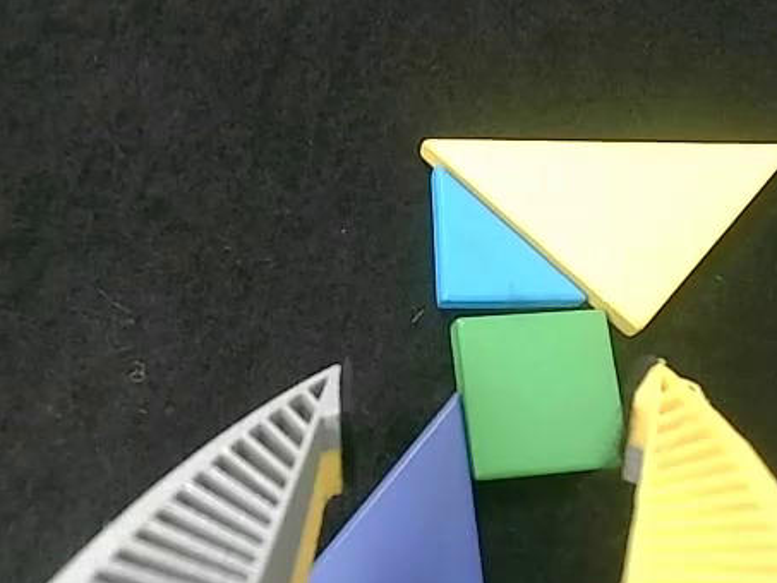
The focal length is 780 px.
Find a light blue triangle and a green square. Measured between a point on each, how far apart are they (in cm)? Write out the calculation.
Light blue triangle: at (487, 254), depth ~ 18.3 cm
Green square: at (534, 393), depth ~ 17.2 cm
Gap in the image plane ~ 3.2 cm
Depth gap = 18.3 - 17.2 = 1.1 cm
Total distance = sqrt(gap in the image plane**2 + depth gap**2) = sqrt(3.2**2 + 1.1**2) = 3.4 cm
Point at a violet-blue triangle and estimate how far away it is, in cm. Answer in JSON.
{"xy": [397, 554], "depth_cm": 15.7}
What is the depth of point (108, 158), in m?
0.190
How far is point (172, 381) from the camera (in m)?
0.174
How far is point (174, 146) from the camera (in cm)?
19.3
